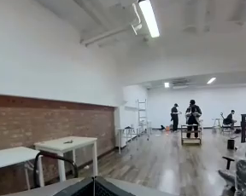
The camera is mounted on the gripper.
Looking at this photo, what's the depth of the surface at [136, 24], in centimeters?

around 235.3 cm

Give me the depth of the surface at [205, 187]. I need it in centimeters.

around 154.0 cm

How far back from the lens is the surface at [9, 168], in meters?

around 1.046 m

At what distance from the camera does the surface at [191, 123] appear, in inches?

around 176.2 in

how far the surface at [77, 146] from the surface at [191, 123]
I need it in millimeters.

around 4256 mm

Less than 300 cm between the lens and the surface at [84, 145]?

yep

